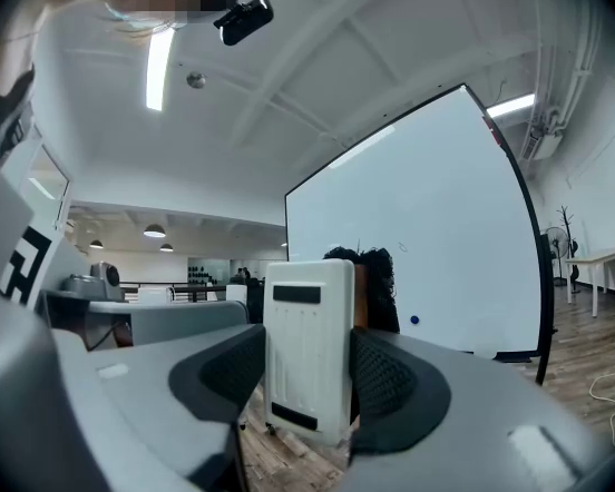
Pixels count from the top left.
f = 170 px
From the look of it, the spot at <223, 248> is 6.10 m from the camera.
Measured from the camera, the spot at <348, 101> is 2.19 m away.
Depth comparison of the spot at <310, 92> and the spot at <290, 318>: the farther is the spot at <310, 92>.
Subtracting the depth of the spot at <449, 158> from that of the spot at <276, 87> gives 1.43 m.
The camera's distance to the spot at <436, 330> comes out to 0.47 m.
The distance from the spot at <310, 92> to the spot at <436, 330> is 3.15 m.
